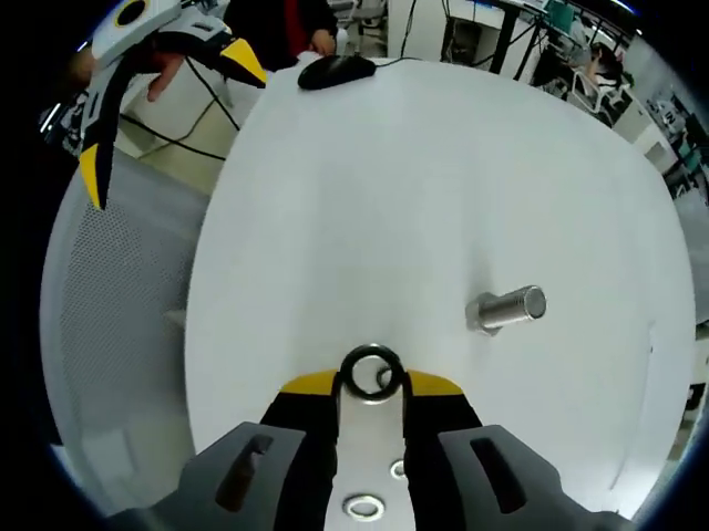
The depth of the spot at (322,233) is 7.1 in.
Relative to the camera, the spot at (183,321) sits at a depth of 7.0 in.
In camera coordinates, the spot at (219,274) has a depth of 7.0 in.
